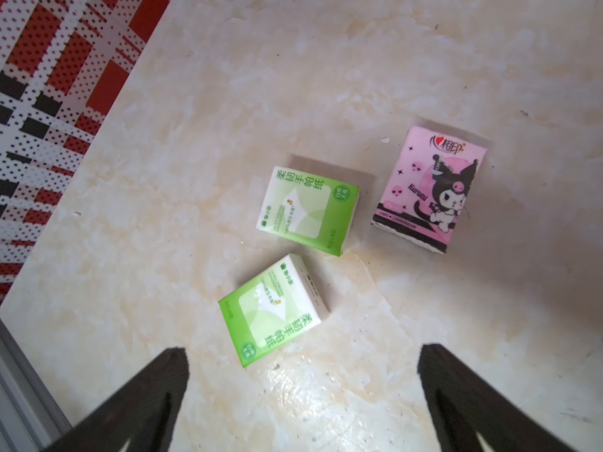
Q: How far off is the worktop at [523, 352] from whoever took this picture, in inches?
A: About 6.6 in.
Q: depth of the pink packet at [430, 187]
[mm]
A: About 173 mm.
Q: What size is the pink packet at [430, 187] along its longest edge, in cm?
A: About 7.3 cm.
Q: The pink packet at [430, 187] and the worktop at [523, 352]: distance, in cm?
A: About 11.8 cm.
